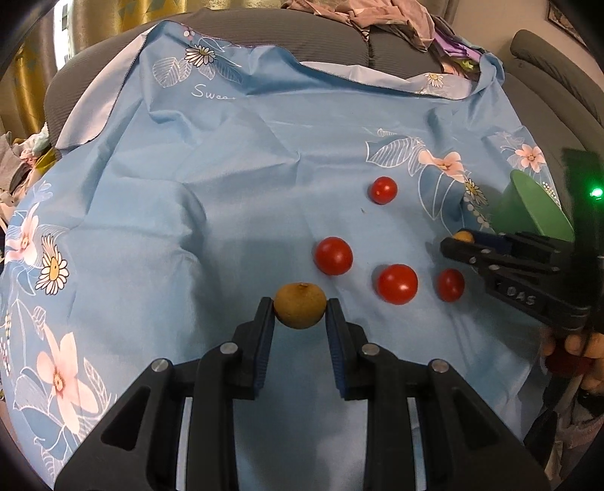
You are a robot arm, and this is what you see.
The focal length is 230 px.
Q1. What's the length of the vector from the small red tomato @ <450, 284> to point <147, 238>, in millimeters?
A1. 239 millimeters.

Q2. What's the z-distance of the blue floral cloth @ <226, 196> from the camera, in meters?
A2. 0.192 meters.

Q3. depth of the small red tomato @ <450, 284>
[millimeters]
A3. 165 millimeters.

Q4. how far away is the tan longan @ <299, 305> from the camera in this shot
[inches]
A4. 4.2 inches.

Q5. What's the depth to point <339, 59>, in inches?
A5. 15.3 inches.

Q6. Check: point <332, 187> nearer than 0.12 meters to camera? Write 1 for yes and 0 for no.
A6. 0

